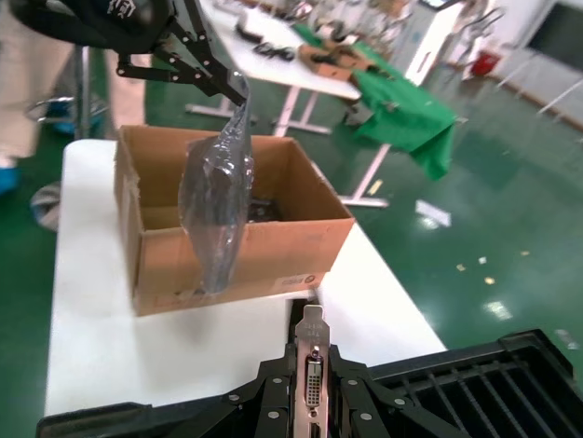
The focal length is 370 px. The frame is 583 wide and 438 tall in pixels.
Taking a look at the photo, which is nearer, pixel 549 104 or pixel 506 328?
pixel 506 328

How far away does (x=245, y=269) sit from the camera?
0.529m

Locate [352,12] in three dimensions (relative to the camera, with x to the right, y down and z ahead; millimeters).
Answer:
(1011, -3423, 6018)

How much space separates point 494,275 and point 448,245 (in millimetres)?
331

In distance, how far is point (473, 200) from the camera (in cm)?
309.1

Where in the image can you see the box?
(243,251)

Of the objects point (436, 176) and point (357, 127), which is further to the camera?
point (357, 127)

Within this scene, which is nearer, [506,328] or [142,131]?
[142,131]

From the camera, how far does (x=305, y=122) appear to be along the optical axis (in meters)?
2.958

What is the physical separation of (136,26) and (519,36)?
8.887 metres

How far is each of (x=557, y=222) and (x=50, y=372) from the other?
408.4 centimetres

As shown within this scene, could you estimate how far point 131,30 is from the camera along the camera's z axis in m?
0.332

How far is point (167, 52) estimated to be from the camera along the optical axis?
1.143ft

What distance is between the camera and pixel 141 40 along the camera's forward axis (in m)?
0.338

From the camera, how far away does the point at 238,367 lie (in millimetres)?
499

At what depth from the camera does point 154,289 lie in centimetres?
47.8

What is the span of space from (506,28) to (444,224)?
6819 millimetres

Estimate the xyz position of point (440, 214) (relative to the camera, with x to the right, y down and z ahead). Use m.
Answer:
(1.102, -0.031, 2.686)
